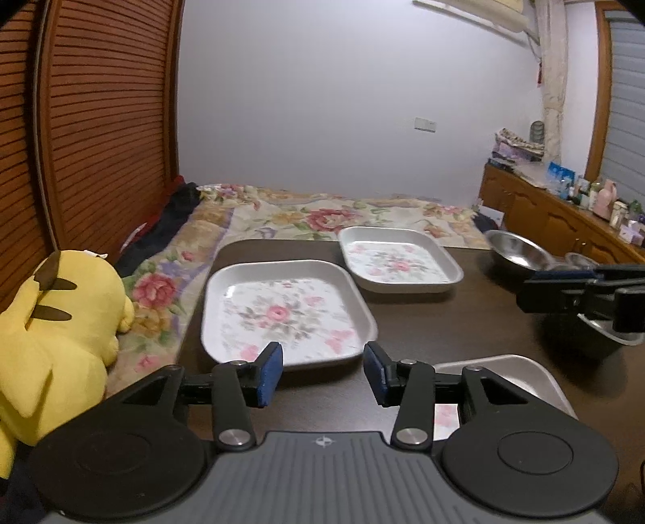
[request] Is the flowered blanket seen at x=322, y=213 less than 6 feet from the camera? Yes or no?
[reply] yes
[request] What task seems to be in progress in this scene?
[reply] A gripper appears to be handling or arranging tableware on a table.
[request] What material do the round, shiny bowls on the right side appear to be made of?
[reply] Shiny metal, possibly stainless steel
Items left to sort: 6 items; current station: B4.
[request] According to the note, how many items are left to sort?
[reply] 6 items
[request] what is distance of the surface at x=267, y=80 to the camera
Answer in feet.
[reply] Its depth is about 5.4 feet.
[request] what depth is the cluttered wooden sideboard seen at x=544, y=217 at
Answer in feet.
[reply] 4.7 feet or so.
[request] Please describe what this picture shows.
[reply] A black gripper with blue-tipped fingers faces a dark table holding floral trays and metal bowls, with a yellow plush toy and a flower-patterned bed nearby.
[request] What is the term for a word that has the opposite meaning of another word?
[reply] Such a word is called an antonym.
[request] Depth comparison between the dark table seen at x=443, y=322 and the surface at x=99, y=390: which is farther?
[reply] The surface at x=99, y=390 is more distant.
